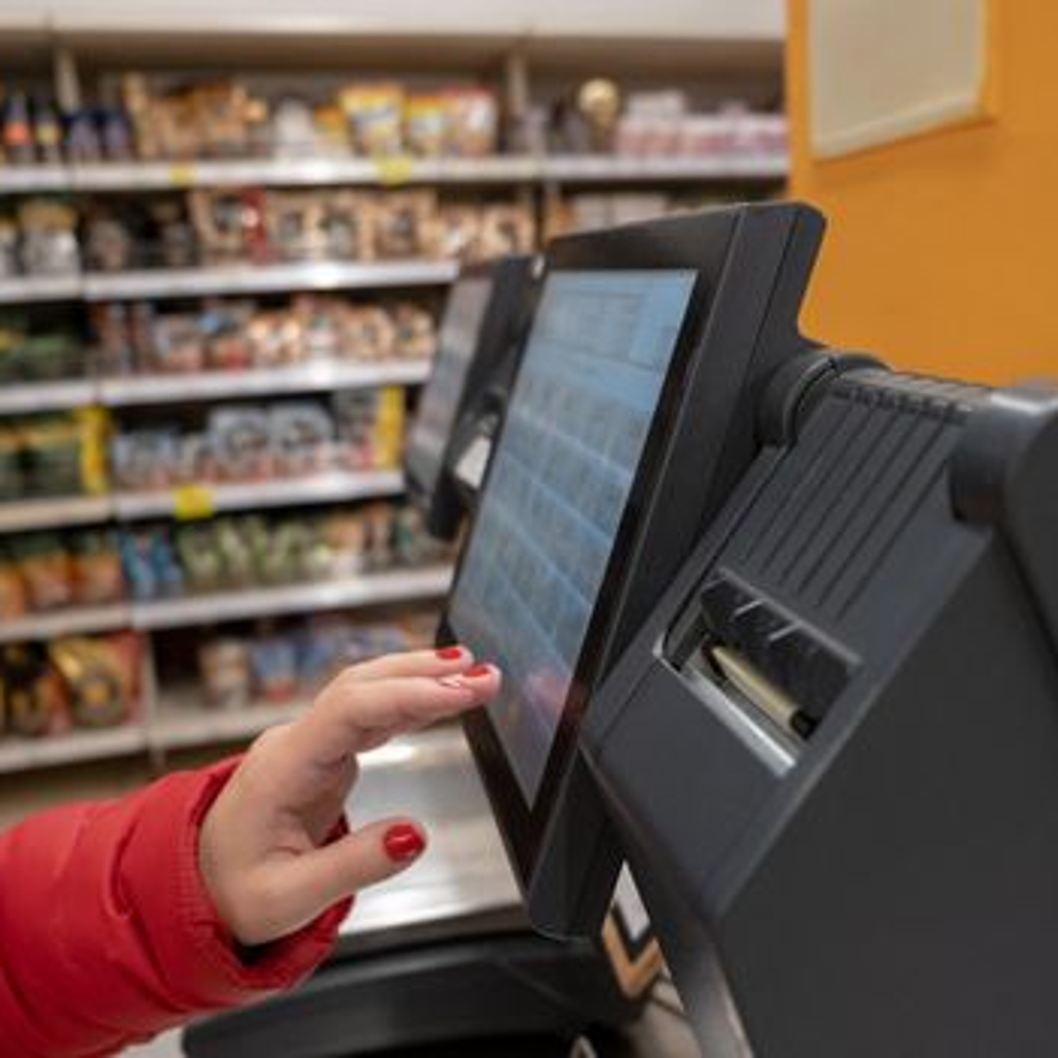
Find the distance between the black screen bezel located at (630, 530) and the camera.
Looks like 74.9 centimeters.
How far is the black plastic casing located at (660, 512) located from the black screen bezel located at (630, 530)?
Approximately 1.5 centimeters.
